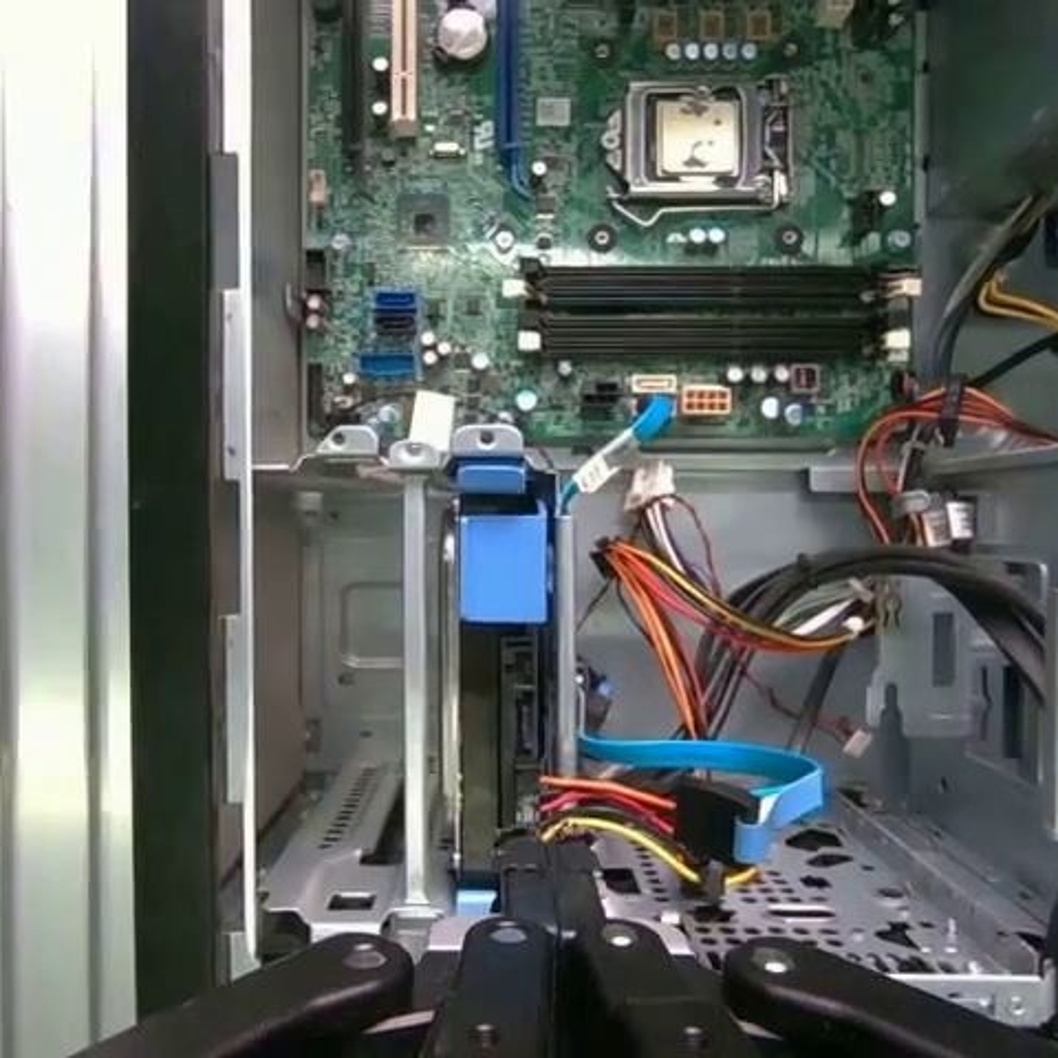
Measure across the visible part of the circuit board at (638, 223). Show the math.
Actual size ≈ 25.0 cm
Endpoints: (307, 223), (915, 223)
Size in the image = 915 − 307 = 608 px
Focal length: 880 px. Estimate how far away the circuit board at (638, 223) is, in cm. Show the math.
Distance = focal length × actual size ÷ size in the image = 880 × 25.0 ÷ 608 = 36.2 cm
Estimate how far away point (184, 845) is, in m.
0.204
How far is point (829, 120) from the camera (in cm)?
35.4
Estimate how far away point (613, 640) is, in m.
0.373
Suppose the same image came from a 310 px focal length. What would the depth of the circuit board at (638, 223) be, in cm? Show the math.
Distance = focal length × actual size ÷ size in the image = 310 × 25.0 ÷ 608 = 12.7 cm
